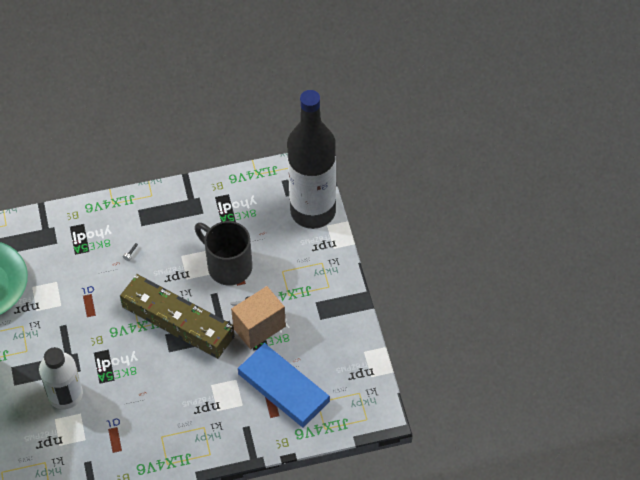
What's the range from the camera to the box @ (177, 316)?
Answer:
Close to 8.4 feet.
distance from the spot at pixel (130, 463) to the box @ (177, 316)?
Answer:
Straight line: 0.8 feet.
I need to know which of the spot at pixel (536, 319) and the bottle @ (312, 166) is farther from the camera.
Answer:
The spot at pixel (536, 319), it's more distant.
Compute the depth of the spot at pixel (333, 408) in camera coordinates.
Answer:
It's roughly 8.3 feet from the lens.
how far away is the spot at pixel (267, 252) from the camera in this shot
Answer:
About 8.8 feet.
